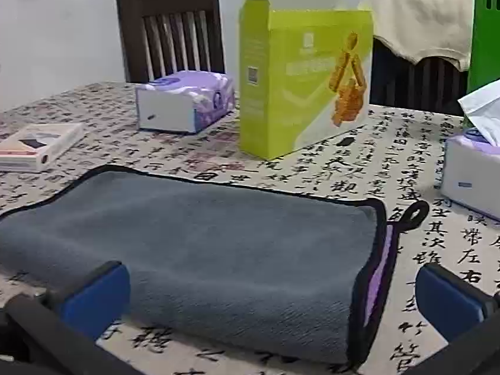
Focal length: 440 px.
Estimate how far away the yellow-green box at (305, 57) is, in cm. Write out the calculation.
Physical span ≈ 16.6 cm
Endpoints: (305, 9), (305, 146)
Span in pixels = 146 - 9 = 137 px
Distance from the camera = focal length * physical span / span in pixels = 440 * 16.6 / 137 = 53.3 cm
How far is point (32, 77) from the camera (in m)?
0.820
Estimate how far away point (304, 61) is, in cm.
49.7
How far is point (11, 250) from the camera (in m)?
0.278
